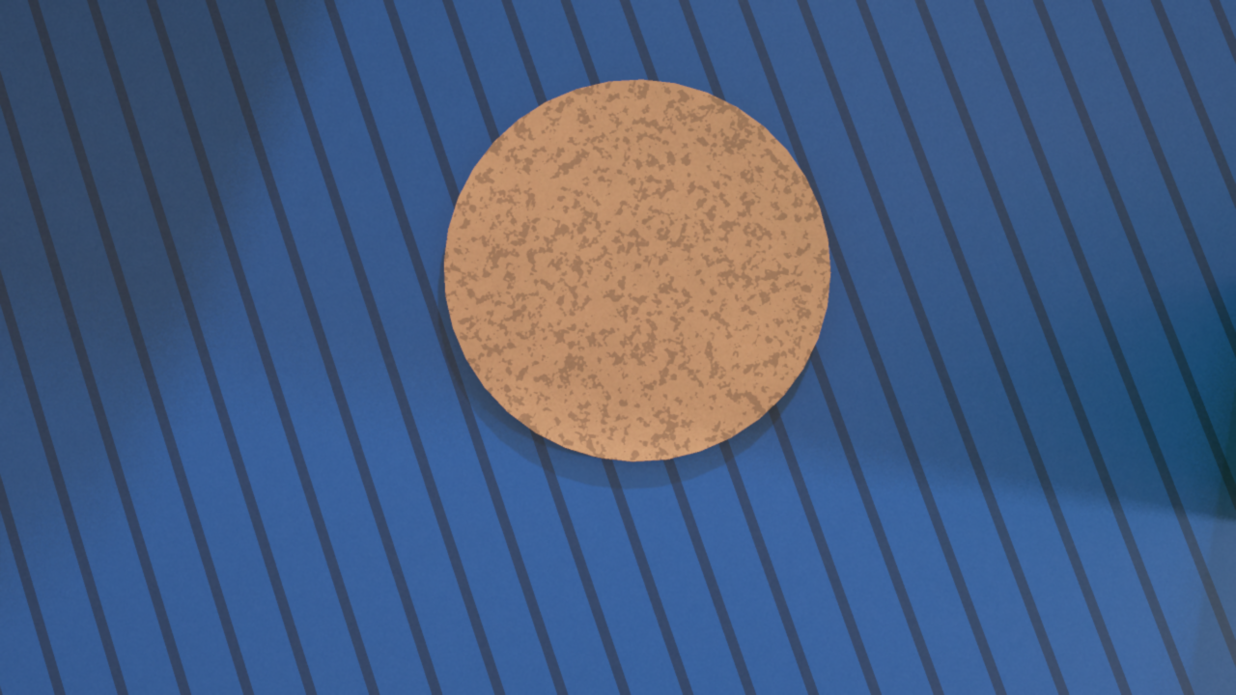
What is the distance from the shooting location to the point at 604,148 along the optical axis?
0.297 m

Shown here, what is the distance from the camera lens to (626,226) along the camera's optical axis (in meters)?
0.295

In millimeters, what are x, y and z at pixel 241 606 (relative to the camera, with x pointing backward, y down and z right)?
(-289, 58, -84)

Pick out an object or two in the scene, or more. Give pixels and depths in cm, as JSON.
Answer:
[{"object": "coaster", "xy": [636, 270], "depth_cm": 29.4}]

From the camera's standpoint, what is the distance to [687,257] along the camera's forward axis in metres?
0.294

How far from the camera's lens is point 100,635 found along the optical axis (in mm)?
289

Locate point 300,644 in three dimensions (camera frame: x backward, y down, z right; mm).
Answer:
(-289, 66, -70)

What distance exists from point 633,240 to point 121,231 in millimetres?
118

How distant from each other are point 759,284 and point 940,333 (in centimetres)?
4.3

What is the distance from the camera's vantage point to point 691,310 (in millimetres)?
293

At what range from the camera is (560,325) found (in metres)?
0.293

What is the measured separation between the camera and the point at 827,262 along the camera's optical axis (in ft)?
0.966

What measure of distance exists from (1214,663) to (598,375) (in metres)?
0.151

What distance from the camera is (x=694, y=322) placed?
0.293 m

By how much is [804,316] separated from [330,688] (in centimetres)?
13.4
